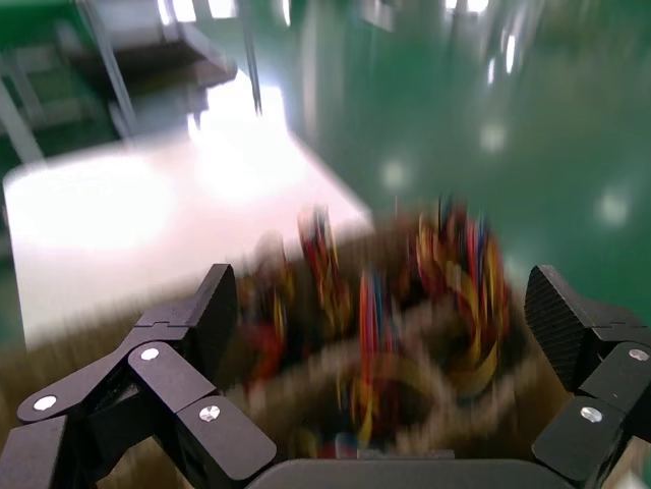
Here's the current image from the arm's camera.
depth difference (pixel (x=67, y=224) farther than pixel (x=513, y=428)): 431 millimetres
depth difference (pixel (x=242, y=189) farther than pixel (x=313, y=246)): 427 millimetres
depth difference (pixel (x=23, y=238) farther than pixel (x=436, y=359)): 378 millimetres
pixel (x=319, y=440) depth (from camera): 353 millimetres
measured distance pixel (x=23, y=238) to pixel (x=67, y=224): 68 millimetres
real distance pixel (x=513, y=428) to pixel (x=319, y=440): 150 millimetres
